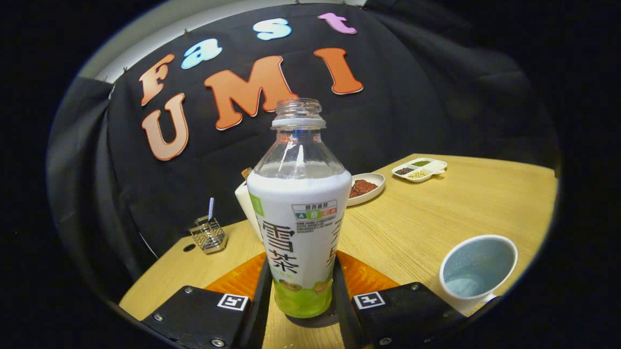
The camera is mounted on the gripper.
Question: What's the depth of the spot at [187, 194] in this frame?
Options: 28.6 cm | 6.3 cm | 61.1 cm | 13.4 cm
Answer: 61.1 cm

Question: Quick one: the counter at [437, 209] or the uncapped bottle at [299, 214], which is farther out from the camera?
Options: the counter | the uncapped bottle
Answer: the counter

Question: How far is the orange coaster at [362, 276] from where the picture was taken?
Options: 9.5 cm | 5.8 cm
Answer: 9.5 cm

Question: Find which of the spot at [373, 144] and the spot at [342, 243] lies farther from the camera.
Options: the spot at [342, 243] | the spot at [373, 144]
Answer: the spot at [373, 144]

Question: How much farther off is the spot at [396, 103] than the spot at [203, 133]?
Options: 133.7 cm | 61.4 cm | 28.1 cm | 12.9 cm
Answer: 12.9 cm

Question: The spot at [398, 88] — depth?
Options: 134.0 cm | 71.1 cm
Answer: 71.1 cm

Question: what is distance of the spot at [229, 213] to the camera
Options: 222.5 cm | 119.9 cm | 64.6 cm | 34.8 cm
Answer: 64.6 cm

